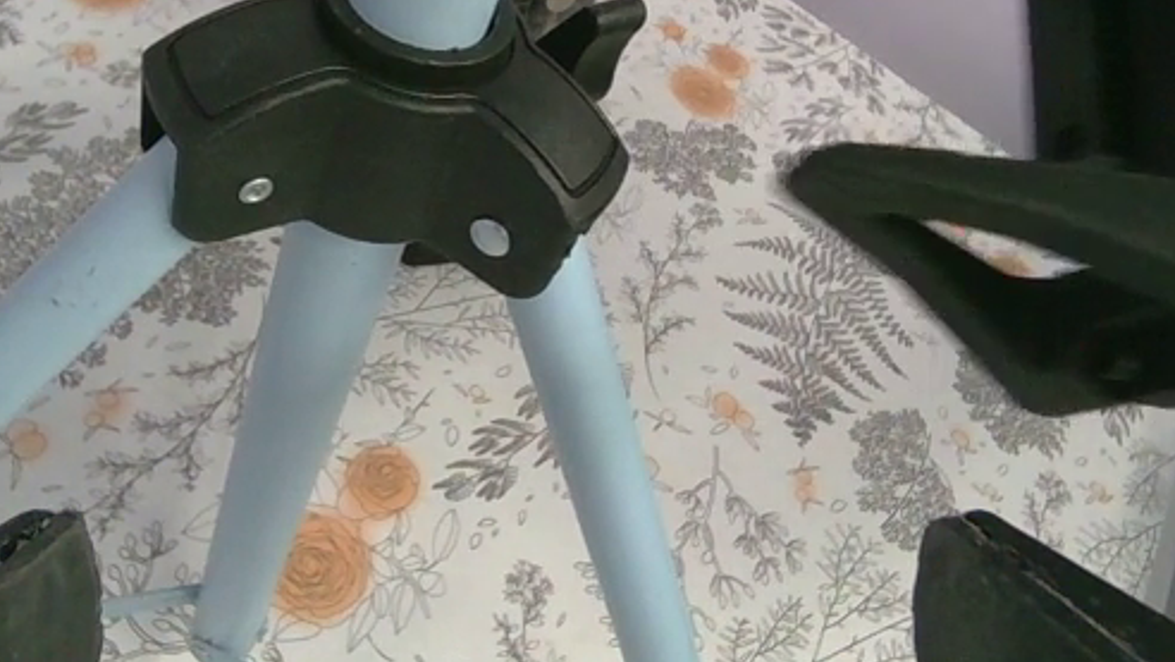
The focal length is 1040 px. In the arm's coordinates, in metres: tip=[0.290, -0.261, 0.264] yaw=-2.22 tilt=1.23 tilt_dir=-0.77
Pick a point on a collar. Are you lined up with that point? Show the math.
Collar: at (383, 137)
Where the gripper would land if lowered vertically: below the image
Gap right in the image ≈ -0.016 m
Gap up in the image ≈ 0.052 m
Image right, in the arm's axes = (cos(yaw), sin(yaw)) = (cos(-2.22), sin(-2.22)) = (-0.605, -0.797)
Image up, in the arm's axes = (-sin(yaw), cos(yaw)) = (0.797, -0.605)
Move = gap right × image right + gap up × image up = -0.016 × (-0.605, -0.797) + 0.052 × (0.797, -0.605) = (0.051, -0.019) m
New position = tip + move = (0.290, -0.261) + (0.051, -0.019) = (0.341, -0.280) m
Distance to move = √(0.051² + (-0.019)²) = 0.054 m
Lined up (within 0.02 m)? 0.054 ≥ 0.02, so no
